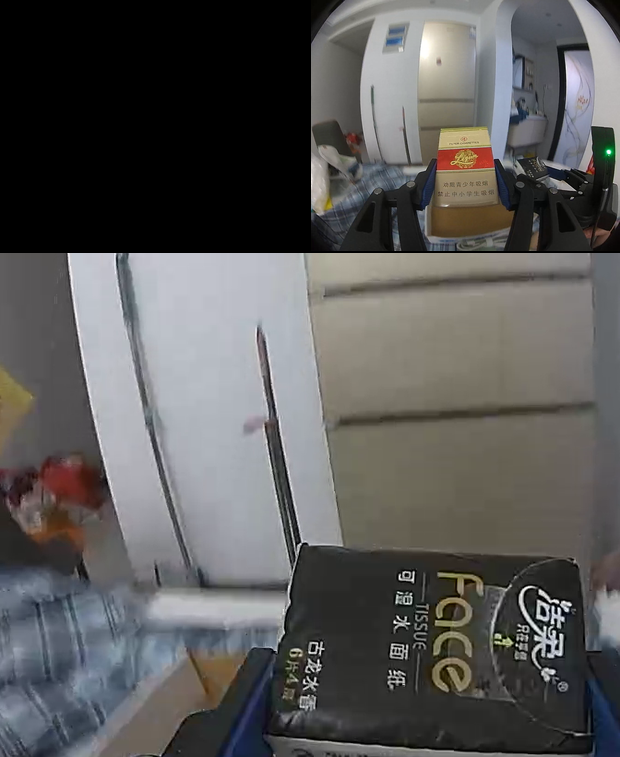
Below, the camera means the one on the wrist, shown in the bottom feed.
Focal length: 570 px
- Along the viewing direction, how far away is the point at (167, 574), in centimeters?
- about 199.8 centimeters
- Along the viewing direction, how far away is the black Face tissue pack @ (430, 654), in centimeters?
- about 10.5 centimeters
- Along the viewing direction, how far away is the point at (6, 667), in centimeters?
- about 39.3 centimeters
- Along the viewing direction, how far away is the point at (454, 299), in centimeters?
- about 95.1 centimeters
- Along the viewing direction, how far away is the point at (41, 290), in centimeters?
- about 298.4 centimeters
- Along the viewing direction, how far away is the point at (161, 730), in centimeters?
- about 32.4 centimeters
